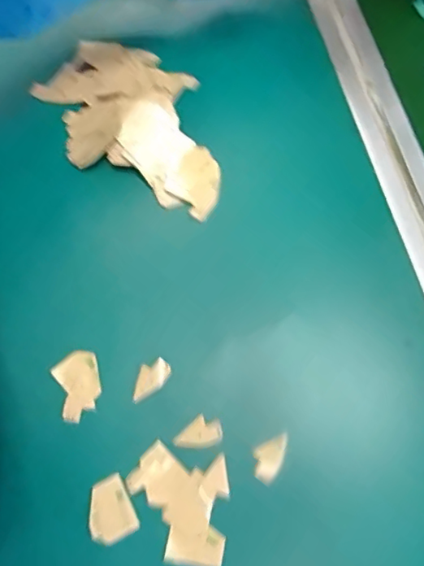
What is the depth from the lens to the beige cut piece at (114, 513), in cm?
28.7
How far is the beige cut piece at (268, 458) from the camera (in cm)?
29.9
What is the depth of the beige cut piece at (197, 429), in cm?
30.3
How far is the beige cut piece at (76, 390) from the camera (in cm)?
31.3
